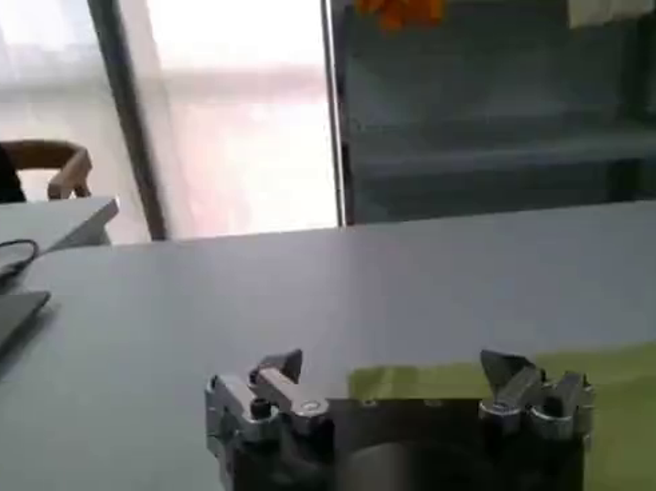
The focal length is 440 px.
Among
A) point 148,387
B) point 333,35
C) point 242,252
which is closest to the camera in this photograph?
point 148,387

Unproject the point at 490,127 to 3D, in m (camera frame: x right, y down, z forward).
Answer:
(0.471, -0.341, 1.238)

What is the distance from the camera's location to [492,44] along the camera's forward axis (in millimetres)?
1252

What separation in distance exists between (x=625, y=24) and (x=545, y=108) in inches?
12.57

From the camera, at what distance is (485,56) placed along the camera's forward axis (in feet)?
4.151

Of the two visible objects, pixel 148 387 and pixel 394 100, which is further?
pixel 394 100

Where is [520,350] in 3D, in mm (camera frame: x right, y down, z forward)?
(126, 69, 278)

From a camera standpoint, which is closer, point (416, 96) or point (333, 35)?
point (333, 35)

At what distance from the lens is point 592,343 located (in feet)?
0.903

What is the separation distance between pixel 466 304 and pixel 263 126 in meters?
1.344

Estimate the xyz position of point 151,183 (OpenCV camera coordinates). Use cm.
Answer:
(-63.2, -22.4, 165.0)

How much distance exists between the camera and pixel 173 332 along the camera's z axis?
1.106 ft

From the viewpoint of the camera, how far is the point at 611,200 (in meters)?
1.416

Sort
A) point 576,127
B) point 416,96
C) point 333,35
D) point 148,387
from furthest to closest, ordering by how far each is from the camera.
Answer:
point 416,96, point 576,127, point 333,35, point 148,387

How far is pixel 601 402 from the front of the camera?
0.229m

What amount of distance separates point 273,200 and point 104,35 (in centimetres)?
73.9

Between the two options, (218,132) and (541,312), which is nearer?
(541,312)

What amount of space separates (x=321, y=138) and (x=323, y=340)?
132.5 cm

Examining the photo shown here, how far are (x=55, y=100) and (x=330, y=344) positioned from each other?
166.4 centimetres

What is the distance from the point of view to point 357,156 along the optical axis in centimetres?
107.9

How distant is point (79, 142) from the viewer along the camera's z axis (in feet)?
5.335

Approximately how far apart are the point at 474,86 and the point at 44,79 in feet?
4.606

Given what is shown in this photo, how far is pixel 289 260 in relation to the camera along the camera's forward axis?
0.433m
